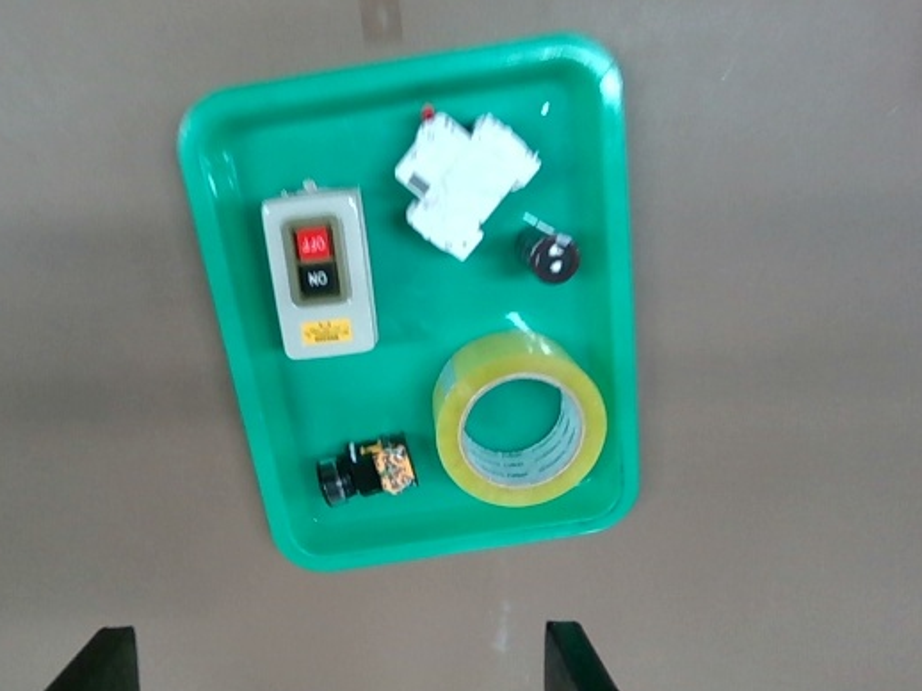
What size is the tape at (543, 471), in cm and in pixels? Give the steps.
Real size ≈ 11.7 cm
Endpoints: (511, 331), (529, 505)
Size in pixels = √((529 - 511)² + (505 - 331)²) = 175 px
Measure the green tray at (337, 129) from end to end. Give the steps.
Real size ≈ 32.6 cm
Endpoints: (391, 63), (469, 548)
Size in pixels = √((469 - 391)² + (548 - 63)²) = 491 px
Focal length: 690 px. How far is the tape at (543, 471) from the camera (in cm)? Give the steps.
Distance = focal length · real size / size in pixels = 690 · 11.7 / 175 = 46.1 cm
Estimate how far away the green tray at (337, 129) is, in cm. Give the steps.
Distance = focal length · real size / size in pixels = 690 · 32.6 / 491 = 45.8 cm
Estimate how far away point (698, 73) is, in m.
0.417
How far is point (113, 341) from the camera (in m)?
0.469
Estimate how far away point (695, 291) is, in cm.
46.4
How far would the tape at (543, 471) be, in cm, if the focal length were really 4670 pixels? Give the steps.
Distance = focal length · real size / size in pixels = 4670 · 11.7 / 175 = 312.2 cm
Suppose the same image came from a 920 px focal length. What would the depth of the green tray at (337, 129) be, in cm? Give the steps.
Distance = focal length · real size / size in pixels = 920 · 32.6 / 491 = 61.1 cm
